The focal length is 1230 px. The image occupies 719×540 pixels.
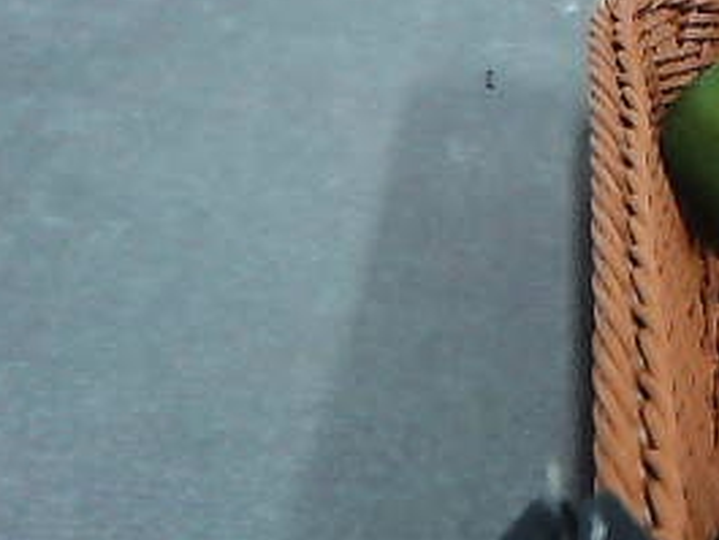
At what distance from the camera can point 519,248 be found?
0.370m

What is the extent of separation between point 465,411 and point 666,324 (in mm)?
85

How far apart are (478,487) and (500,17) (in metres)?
0.274

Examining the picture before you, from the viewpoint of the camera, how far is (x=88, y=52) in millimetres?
462

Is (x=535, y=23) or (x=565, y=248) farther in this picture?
(x=535, y=23)

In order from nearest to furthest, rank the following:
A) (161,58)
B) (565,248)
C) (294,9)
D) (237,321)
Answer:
1. (237,321)
2. (565,248)
3. (161,58)
4. (294,9)

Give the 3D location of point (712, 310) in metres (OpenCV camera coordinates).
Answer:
(0.096, 0.011, 0.328)

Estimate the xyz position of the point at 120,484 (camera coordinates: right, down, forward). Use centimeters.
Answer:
(-5.1, 4.7, 28.9)

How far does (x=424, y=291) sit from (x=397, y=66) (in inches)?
5.69

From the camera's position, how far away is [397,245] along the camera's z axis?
37.0cm

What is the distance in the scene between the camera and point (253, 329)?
336mm

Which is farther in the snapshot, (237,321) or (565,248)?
(565,248)

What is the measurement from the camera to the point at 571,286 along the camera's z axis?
35.5cm

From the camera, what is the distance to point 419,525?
0.280 m

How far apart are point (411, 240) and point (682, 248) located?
0.083m

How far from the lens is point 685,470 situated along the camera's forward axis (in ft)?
0.695

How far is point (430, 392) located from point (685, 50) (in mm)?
148

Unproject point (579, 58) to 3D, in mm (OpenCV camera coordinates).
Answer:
(86, -85, 482)

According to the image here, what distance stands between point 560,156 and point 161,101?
0.446ft

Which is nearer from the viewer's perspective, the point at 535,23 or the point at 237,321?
the point at 237,321

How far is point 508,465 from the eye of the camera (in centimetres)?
29.5

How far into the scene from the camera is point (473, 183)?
40.0cm

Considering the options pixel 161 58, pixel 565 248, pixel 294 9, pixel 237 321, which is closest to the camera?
pixel 237 321
